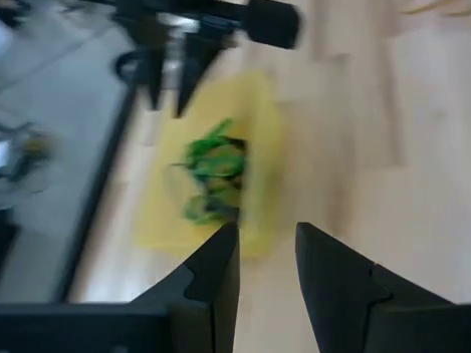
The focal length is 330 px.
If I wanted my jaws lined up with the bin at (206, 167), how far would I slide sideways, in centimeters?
Left by 4.7cm
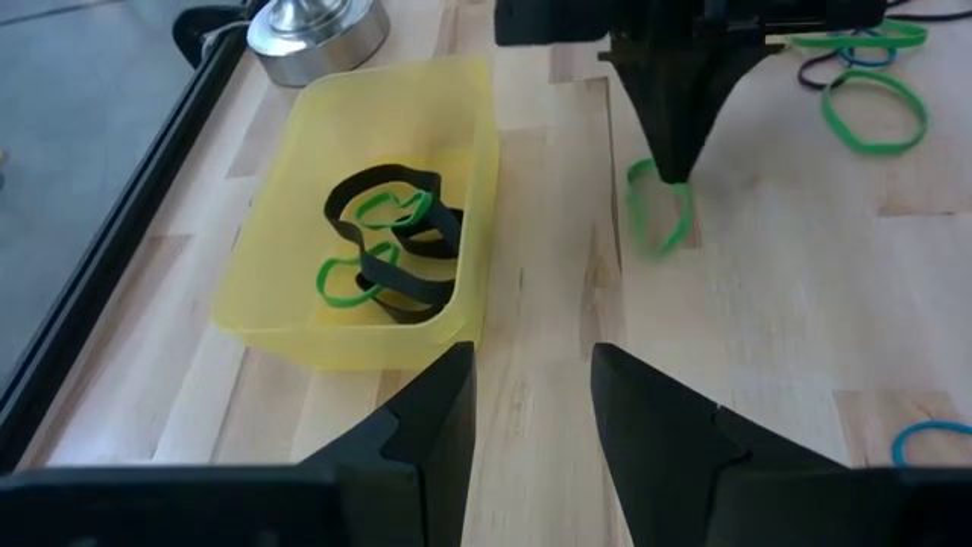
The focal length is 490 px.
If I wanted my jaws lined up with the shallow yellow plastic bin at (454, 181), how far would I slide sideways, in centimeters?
Left by 3.5cm
